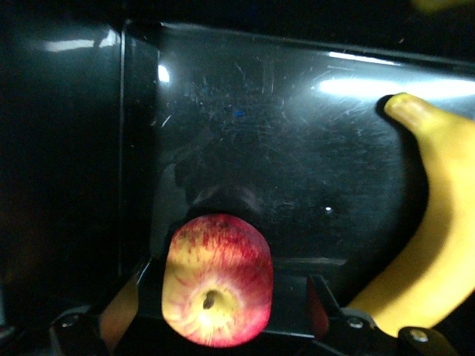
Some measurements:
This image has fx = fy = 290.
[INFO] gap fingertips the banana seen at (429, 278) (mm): 128
